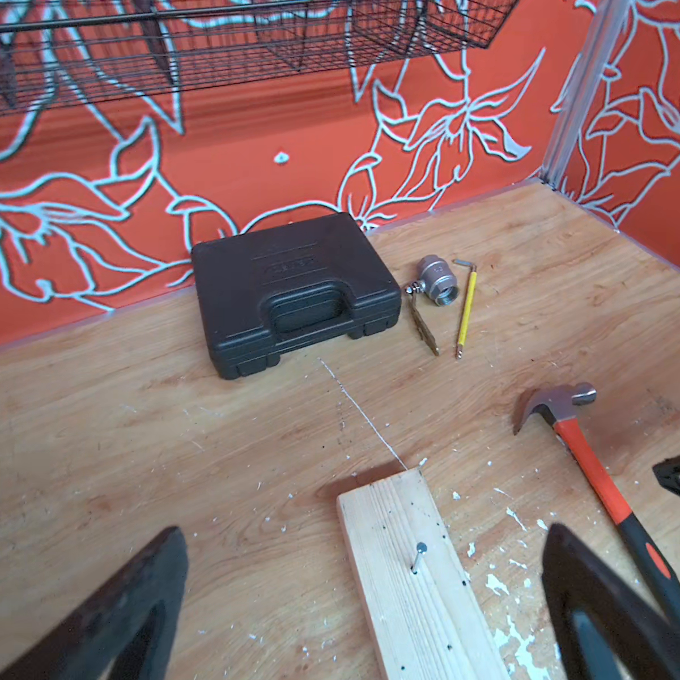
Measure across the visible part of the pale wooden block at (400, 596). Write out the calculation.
Actual span ≈ 7.9 cm
Opposite edges: (367, 611), (464, 571)
Span in pixels = √((464 - 367)² + (611 - 571)²) = 105 px
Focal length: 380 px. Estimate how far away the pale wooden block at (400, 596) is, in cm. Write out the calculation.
Distance = focal length · actual span / span in pixels = 380 · 7.9 / 105 = 28.6 cm
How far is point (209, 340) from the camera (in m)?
0.41
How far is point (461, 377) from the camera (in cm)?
46.3
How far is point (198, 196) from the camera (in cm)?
48.0
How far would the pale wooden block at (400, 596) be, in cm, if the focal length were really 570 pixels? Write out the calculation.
Distance = focal length · actual span / span in pixels = 570 · 7.9 / 105 = 42.9 cm
